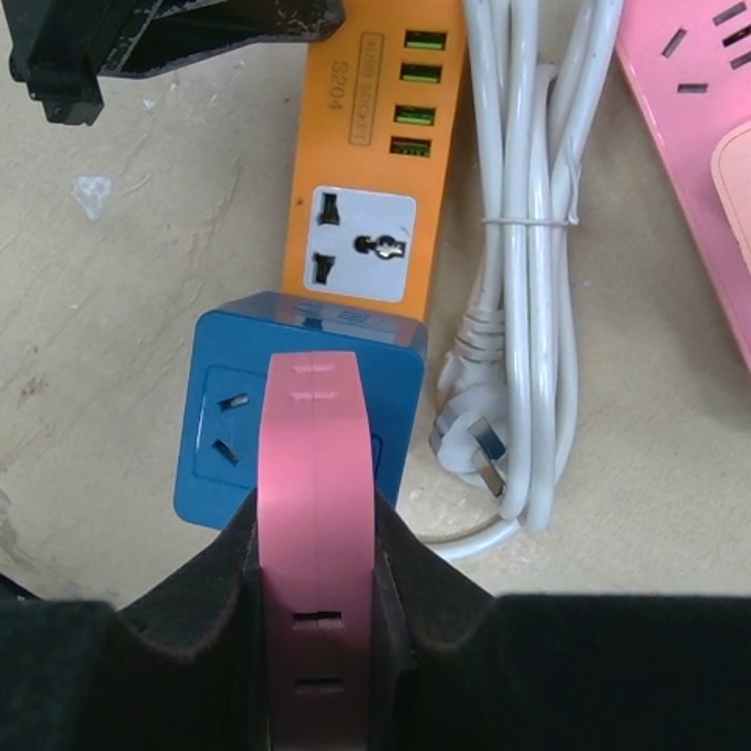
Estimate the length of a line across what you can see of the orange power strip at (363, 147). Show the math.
Real size ≈ 4.8 cm
Edge pixels: (299, 137), (447, 161)
Size in the image = √((447 − 299)² + (161 − 137)²) = 150 px
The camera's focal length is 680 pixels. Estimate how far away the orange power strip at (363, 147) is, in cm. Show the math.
Distance = focal length × real size / size in the image = 680 × 4.8 / 150 = 21.8 cm
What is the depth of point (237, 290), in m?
0.263
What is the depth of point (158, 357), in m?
0.275
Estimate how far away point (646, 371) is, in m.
0.240
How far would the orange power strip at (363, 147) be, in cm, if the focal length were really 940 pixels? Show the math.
Distance = focal length × real size / size in the image = 940 × 4.8 / 150 = 30.1 cm
